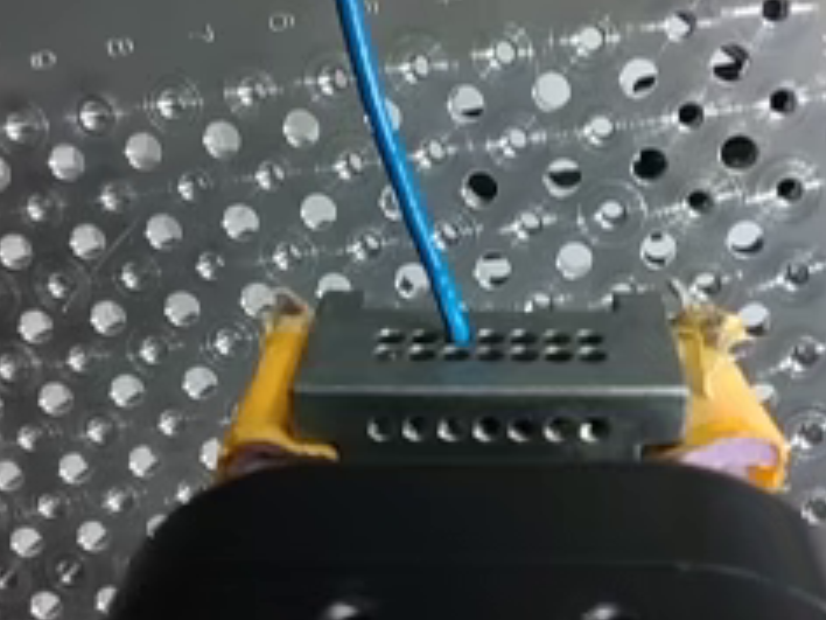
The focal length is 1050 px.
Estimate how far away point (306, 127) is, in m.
0.254
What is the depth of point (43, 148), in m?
0.262
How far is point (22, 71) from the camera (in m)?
0.258
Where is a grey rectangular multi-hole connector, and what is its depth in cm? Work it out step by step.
Position in the image: (565, 383)
Endpoints: (299, 376), (680, 376)
Span in pixels = 680 − 299 = 381 px
True span ≈ 4.1 cm
Distance = focal length × true span / span in pixels = 1050 × 4.1 / 381 = 11.3 cm
